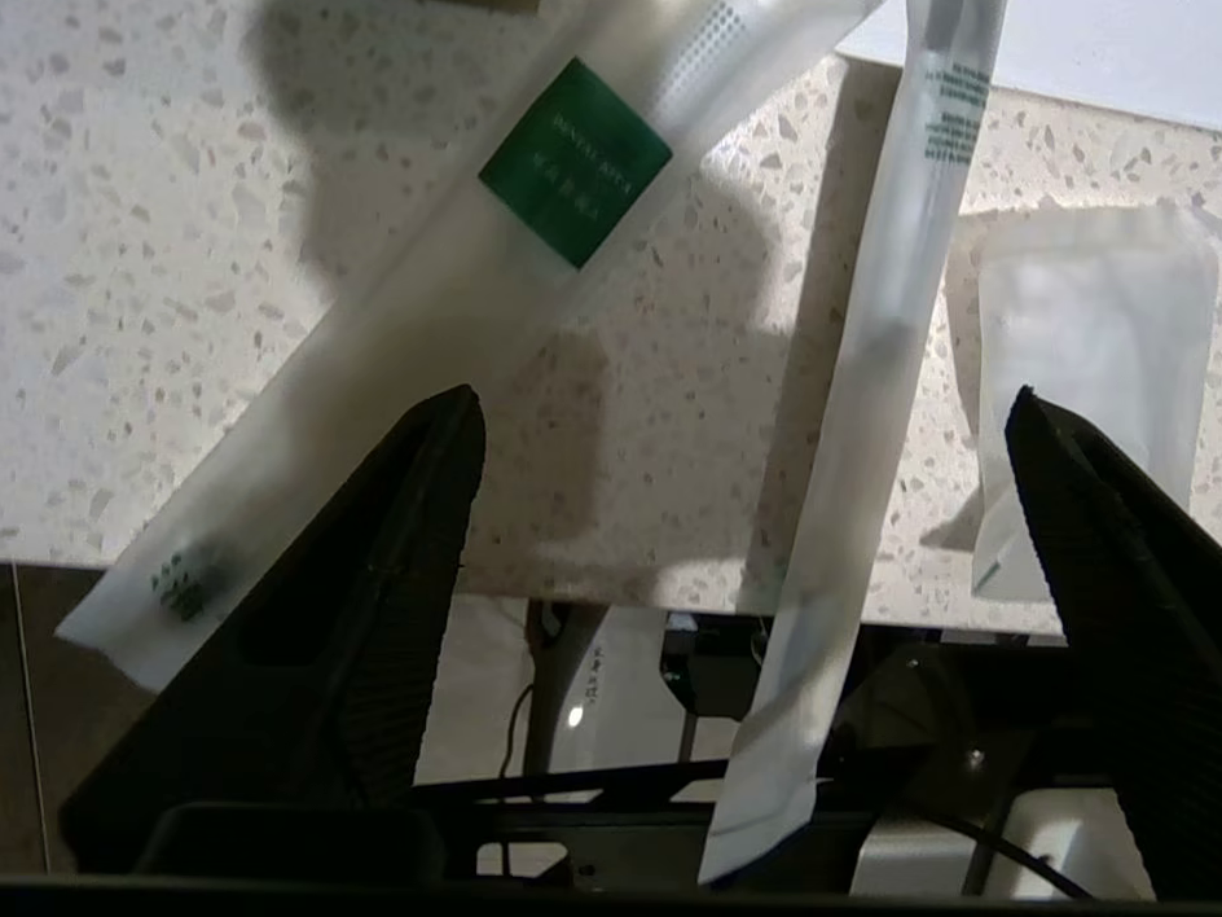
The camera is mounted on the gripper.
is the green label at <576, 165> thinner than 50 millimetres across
yep
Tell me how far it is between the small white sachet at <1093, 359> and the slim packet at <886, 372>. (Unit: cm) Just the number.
4.5
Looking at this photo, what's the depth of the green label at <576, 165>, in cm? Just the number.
15.2
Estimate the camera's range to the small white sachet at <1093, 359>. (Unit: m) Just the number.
0.175
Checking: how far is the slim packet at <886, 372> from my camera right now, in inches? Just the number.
6.7
